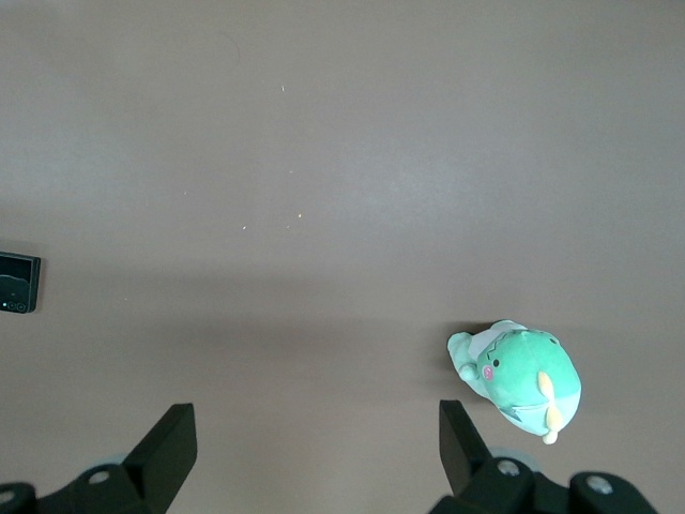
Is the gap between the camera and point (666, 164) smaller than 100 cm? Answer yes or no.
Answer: yes
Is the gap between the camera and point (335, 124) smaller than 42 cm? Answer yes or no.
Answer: no
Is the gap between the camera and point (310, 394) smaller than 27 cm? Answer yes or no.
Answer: no
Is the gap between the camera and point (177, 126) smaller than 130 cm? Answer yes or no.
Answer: yes
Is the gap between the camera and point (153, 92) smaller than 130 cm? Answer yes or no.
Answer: yes
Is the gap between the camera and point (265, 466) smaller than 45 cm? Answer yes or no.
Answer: no
